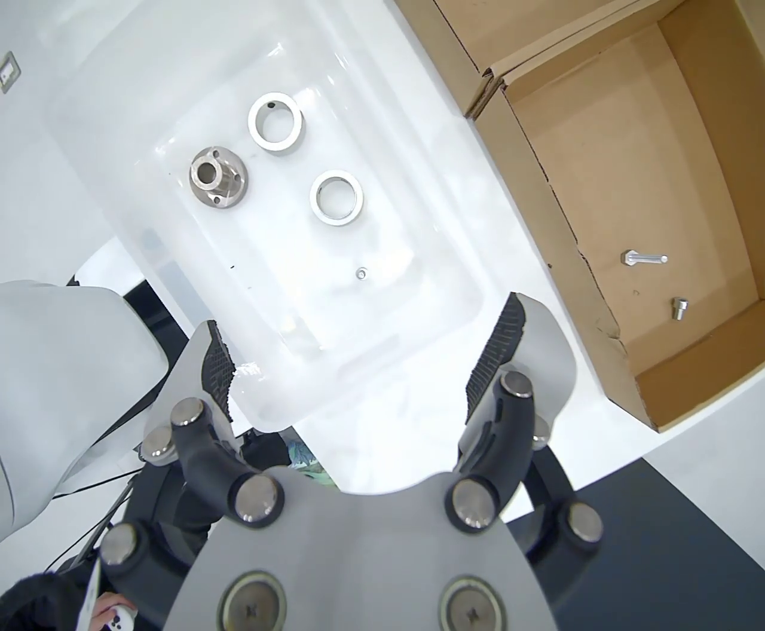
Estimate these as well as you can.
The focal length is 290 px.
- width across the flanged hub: 5.0 cm
